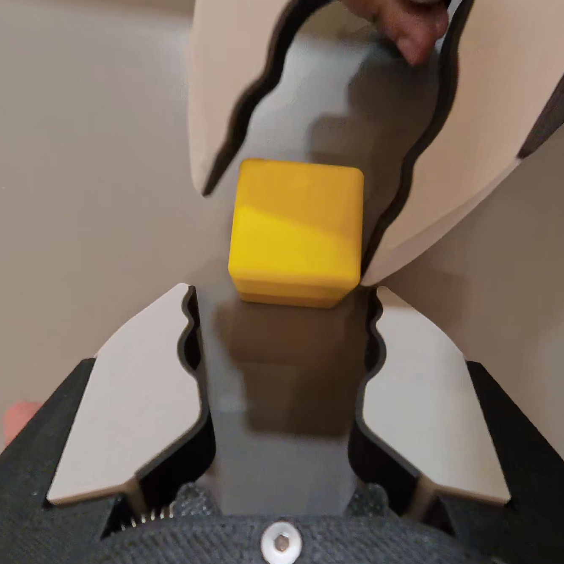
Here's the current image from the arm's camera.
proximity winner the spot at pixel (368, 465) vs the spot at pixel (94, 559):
spot at pixel (94, 559)
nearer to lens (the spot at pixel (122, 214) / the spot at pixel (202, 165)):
spot at pixel (202, 165)
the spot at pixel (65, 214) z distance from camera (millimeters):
152
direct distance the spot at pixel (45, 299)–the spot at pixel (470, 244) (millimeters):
186
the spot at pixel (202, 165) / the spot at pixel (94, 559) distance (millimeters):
103
